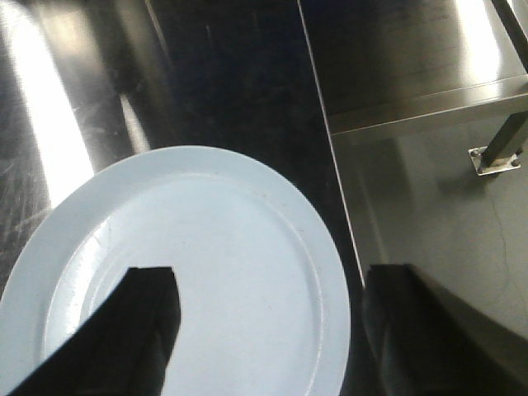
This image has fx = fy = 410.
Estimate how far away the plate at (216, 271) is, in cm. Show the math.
True span ≈ 18.5 cm
Edge pixels: (13, 271), (342, 271)
Apparent span = 342 − 13 = 329 px
Depth = focal length × true span ÷ apparent span = 410 × 18.5 ÷ 329 = 23.1 cm
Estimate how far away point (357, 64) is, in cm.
80.9
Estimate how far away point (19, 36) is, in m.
0.350
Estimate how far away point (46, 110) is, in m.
0.311
